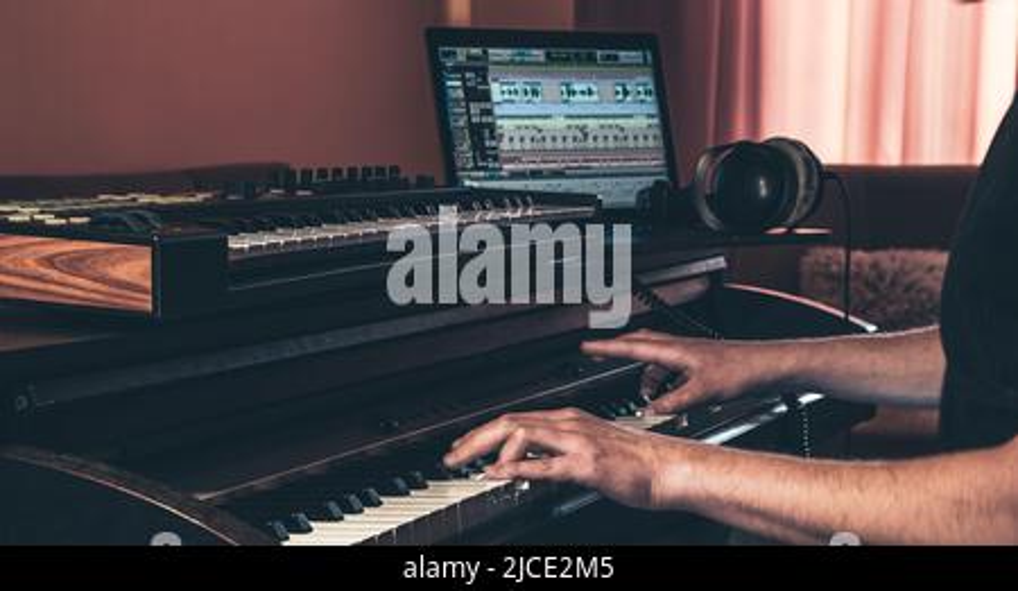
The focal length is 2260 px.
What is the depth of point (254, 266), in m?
2.069
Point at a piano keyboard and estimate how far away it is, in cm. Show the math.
Pixel: (408, 501)
Edges: (245, 515), (679, 424)
Size in the image = √((679 - 245)² + (515 - 424)²) = 443 px
Physical size ≈ 41.2 cm
Depth = focal length · physical size / size in the image = 2260 · 41.2 / 443 = 210.2 cm
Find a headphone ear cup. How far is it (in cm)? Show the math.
Pixel: (804, 180)
Edges: (795, 141), (806, 218)
Size in the image = √((806 - 795)² + (218 - 141)²) = 78 px
Physical size ≈ 9.8 cm
Depth = focal length · physical size / size in the image = 2260 · 9.8 / 78 = 283.9 cm
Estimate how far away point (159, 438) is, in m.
2.052
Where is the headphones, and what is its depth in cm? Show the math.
Pixel: (756, 186)
Edges: (688, 193), (824, 177)
Size in the image = √((824 - 688)² + (193 - 177)²) = 137 px
Physical size ≈ 17.2 cm
Depth = focal length · physical size / size in the image = 2260 · 17.2 / 137 = 283.7 cm
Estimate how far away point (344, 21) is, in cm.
377.0
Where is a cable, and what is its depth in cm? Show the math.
Pixel: (847, 243)
Edges: (840, 175), (851, 324)
Size in the image = √((851 - 840)² + (324 - 175)²) = 149 px
Physical size ≈ 19.6 cm
Depth = focal length · physical size / size in the image = 2260 · 19.6 / 149 = 297.3 cm
